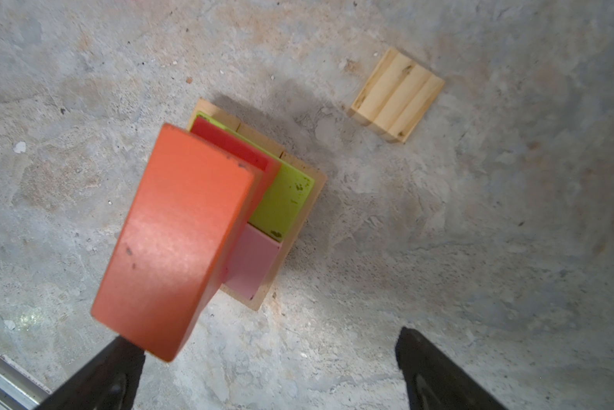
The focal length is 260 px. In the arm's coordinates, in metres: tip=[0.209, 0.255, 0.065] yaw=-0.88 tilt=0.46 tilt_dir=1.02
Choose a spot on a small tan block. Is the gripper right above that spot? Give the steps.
Small tan block: at (396, 100)
Going straight down, the gripper lands at: (280, 287)
Offset right in the picture ≈ 0.055 m
Offset up in the picture ≈ 0.089 m
Picture right, in the arm's axes = (cos(yaw), sin(yaw)) = (cos(-0.88), sin(-0.88)) = (0.637, -0.771)
Picture up, in the arm's axes = (-sin(yaw), cos(yaw)) = (0.771, 0.637)
Move = offset right * picture right + offset up * picture up = 0.055 * (0.637, -0.771) + 0.089 * (0.771, 0.637) = (0.104, 0.014) m
New position = tip + move = (0.209, 0.255) + (0.104, 0.014) = (0.313, 0.269) m
Distance to move = sqrt(0.104^2 + 0.014^2) = 0.105 m
Lined up (within 0.02 m)? 0.105 >= 0.02, so no
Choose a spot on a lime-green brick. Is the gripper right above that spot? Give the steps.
Lime-green brick: at (282, 201)
Going straight down, the gripper lands at: (280, 287)
Offset right in the picture ≈ 0.004 m
Offset up in the picture ≈ 0.047 m
Picture right, in the arm's axes = (cos(yaw), sin(yaw)) = (cos(-0.88), sin(-0.88)) = (0.637, -0.771)
Picture up, in the arm's axes = (-sin(yaw), cos(yaw)) = (0.771, 0.637)
Move = offset right * picture right + offset up * picture up = 0.004 * (0.637, -0.771) + 0.047 * (0.771, 0.637) = (0.039, 0.027) m
New position = tip + move = (0.209, 0.255) + (0.039, 0.027) = (0.248, 0.282) m
Distance to move = sqrt(0.039^2 + 0.027^2) = 0.047 m
Lined up (within 0.02 m)? 0.047 >= 0.02, so no
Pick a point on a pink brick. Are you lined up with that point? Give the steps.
Pink brick: at (252, 262)
Going straight down, the gripper lands at: (280, 287)
Offset right in the picture ≈ -0.010 m
Offset up in the picture ≈ 0.021 m
Picture right, in the arm's axes = (cos(yaw), sin(yaw)) = (cos(-0.88), sin(-0.88)) = (0.637, -0.771)
Picture up, in the arm's axes = (-sin(yaw), cos(yaw)) = (0.771, 0.637)
Move = offset right * picture right + offset up * picture up = -0.010 * (0.637, -0.771) + 0.021 * (0.771, 0.637) = (0.010, 0.021) m
New position = tip + move = (0.209, 0.255) + (0.010, 0.021) = (0.219, 0.276) m
Distance to move = sqrt(0.010^2 + 0.021^2) = 0.023 m
Lined up (within 0.02 m)? 0.023 >= 0.02, so no
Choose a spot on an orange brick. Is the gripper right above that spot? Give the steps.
Orange brick: at (175, 234)
Going straight down, the gripper lands at: (280, 287)
Offset right in the picture ≈ -0.022 m
Offset up in the picture ≈ 0.041 m
Picture right, in the arm's axes = (cos(yaw), sin(yaw)) = (cos(-0.88), sin(-0.88)) = (0.637, -0.771)
Picture up, in the arm's axes = (-sin(yaw), cos(yaw)) = (0.771, 0.637)
Move = offset right * picture right + offset up * picture up = -0.022 * (0.637, -0.771) + 0.041 * (0.771, 0.637) = (0.018, 0.043) m
New position = tip + move = (0.209, 0.255) + (0.018, 0.043) = (0.227, 0.298) m
Distance to move = sqrt(0.018^2 + 0.043^2) = 0.047 m
Lined up (within 0.02 m)? 0.047 >= 0.02, so no
